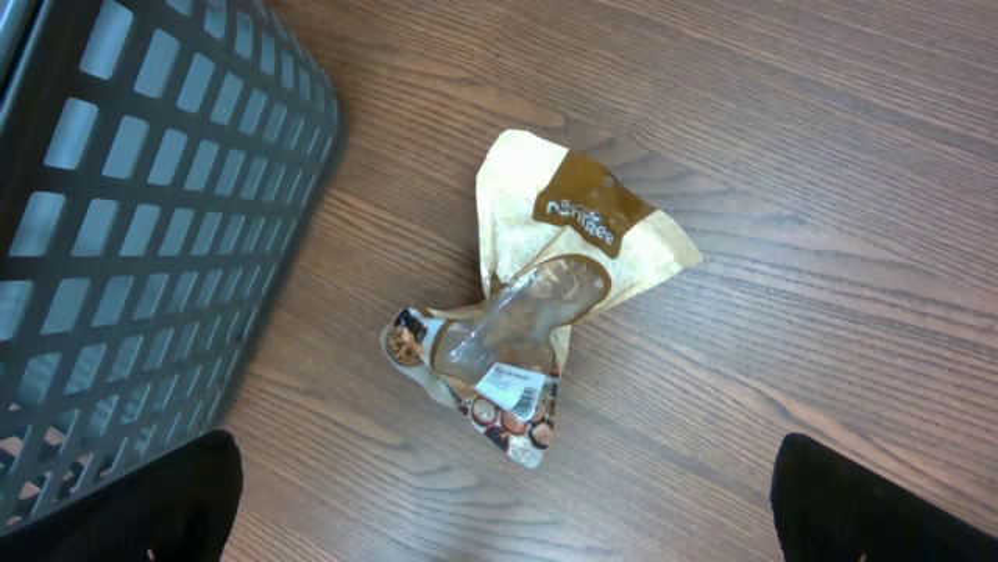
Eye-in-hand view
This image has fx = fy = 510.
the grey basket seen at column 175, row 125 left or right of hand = left
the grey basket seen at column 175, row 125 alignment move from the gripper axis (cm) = 15.3 to the left and 3.5 up
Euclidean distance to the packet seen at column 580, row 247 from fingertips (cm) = 24.4
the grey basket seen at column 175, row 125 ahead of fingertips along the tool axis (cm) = 17.3
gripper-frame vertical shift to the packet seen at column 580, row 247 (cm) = 5.1 down
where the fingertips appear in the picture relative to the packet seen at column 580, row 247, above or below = below
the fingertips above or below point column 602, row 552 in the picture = above
